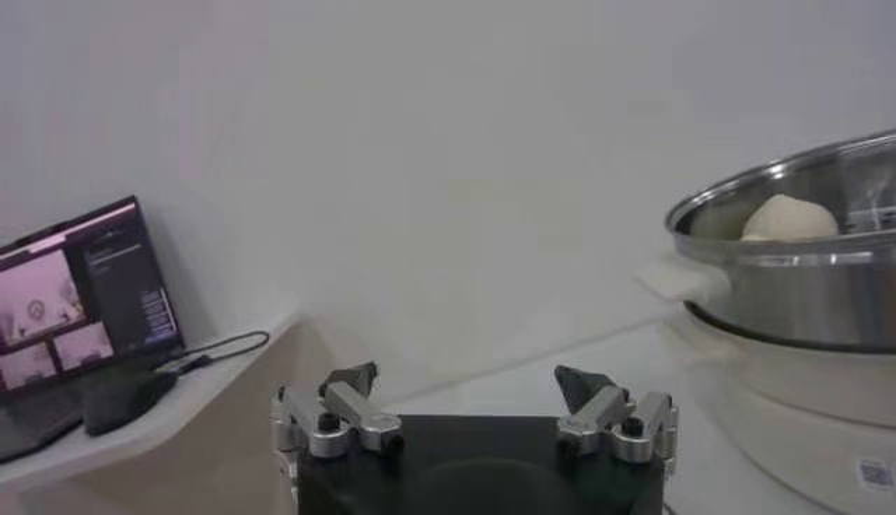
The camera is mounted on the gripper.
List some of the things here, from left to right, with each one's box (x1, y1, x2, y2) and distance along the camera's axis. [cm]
- black laptop: [0, 197, 183, 462], 72.6 cm
- black computer mouse: [83, 372, 178, 437], 47.0 cm
- white electric steamer pot: [638, 132, 896, 515], 29.7 cm
- white steamed bun: [741, 195, 839, 241], 42.5 cm

